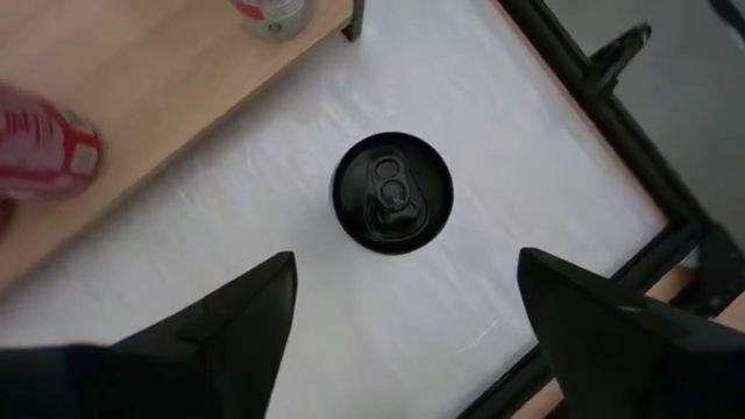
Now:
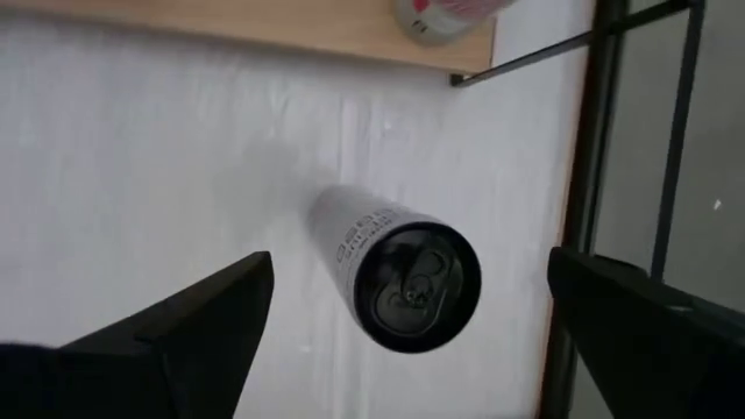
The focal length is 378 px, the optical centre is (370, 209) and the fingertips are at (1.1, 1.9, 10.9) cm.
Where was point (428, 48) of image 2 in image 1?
[299, 34]
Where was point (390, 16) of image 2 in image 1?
[248, 35]
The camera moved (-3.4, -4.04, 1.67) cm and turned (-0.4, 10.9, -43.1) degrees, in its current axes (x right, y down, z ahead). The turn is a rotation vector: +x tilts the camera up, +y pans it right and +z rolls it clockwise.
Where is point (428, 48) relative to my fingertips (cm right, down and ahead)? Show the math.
In image 1: (299, 34)
Lens distortion: small
With the camera's turn undone = (299, 34) rotated by (0.4, -10.9, 43.1) degrees = (374, 0)
Parallax in x = 374 − 428 = -54 px
Pixels from centre = 374 − 370 = 4 px
Depth = (focal length × move right − pixels from centre × move ahead) / parallax = (378 × (-3.4) − 4 × 1.67) / (-54) = (-1285.2 − 6.68) / (-54) = -1291.88 / (-54) = 23.9 cm
Right of the camera ≈ 3.8 cm
Down from the camera ≈ -10.3 cm
Offset = (right, down, depth) − fingertips = (3.8, -10.3, 23.9) − (1.1, 1.9, 10.9) = (2.7, -12.2, 13.0) cm
If I closed now, would that point be between the fingertips? no
